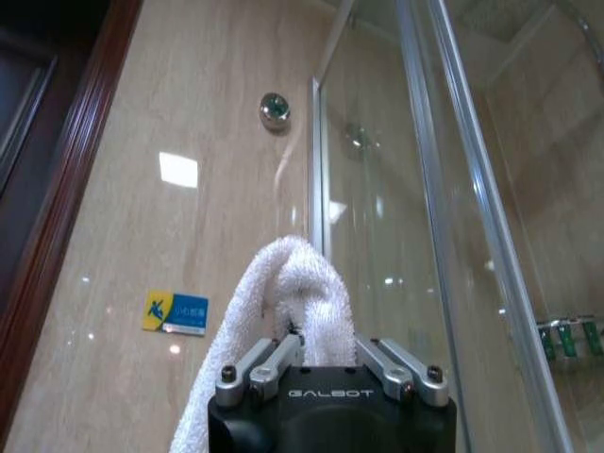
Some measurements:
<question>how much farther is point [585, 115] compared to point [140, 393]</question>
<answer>43.5 cm</answer>
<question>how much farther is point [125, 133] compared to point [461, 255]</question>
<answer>34.4 cm</answer>
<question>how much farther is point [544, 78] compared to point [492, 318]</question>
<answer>80.7 cm</answer>
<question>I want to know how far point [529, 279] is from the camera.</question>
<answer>106.8 cm</answer>
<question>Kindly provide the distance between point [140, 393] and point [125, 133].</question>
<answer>44.5 cm</answer>
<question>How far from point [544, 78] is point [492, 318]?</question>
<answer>117.2 cm</answer>
